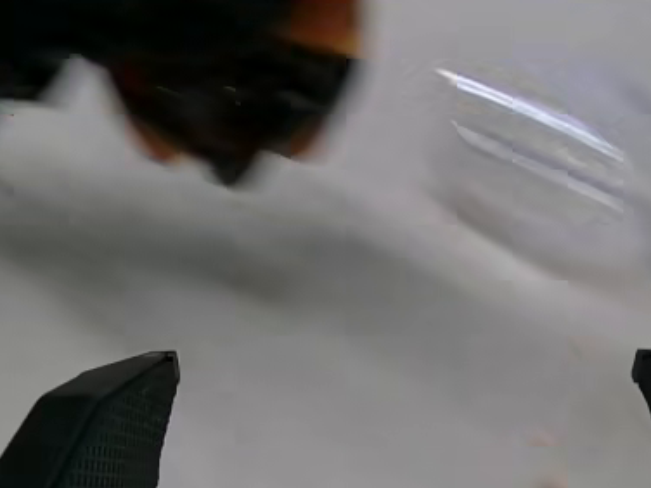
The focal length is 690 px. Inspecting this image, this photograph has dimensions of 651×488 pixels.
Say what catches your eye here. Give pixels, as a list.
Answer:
- wine glass (554, 172)

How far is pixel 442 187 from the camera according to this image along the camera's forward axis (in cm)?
32.5

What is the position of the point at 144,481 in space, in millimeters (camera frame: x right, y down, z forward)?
(-24, 31, 87)

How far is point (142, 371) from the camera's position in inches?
3.56

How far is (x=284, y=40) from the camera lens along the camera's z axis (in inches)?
7.43

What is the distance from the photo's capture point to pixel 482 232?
0.306 meters

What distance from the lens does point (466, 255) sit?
29.6 cm

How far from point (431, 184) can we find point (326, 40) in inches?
5.78

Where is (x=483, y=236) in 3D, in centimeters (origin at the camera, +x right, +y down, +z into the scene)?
(7.0, -0.3, 30.5)

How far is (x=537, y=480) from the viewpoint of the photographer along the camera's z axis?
19.7 centimetres

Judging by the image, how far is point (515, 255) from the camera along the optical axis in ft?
0.976

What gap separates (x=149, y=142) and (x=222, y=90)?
3.8 centimetres

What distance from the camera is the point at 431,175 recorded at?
1.081ft
